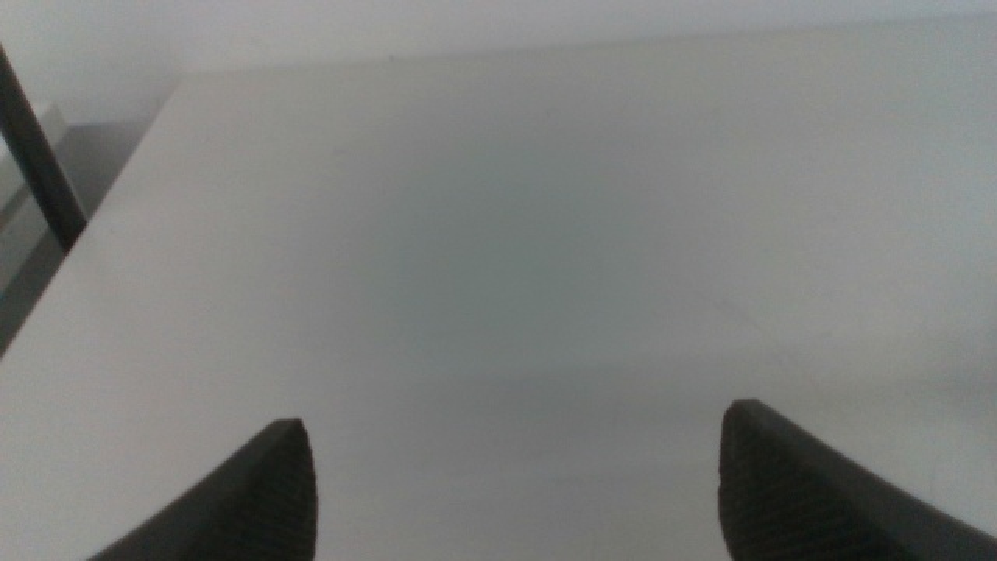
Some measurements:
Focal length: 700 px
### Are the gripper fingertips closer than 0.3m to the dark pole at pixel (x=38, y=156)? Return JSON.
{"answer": false}

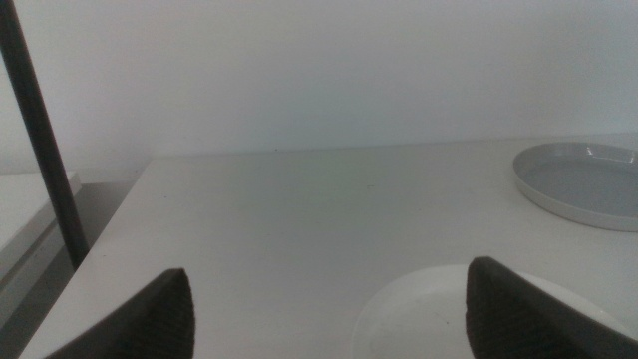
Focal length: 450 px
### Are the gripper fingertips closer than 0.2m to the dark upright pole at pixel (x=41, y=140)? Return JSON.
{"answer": false}

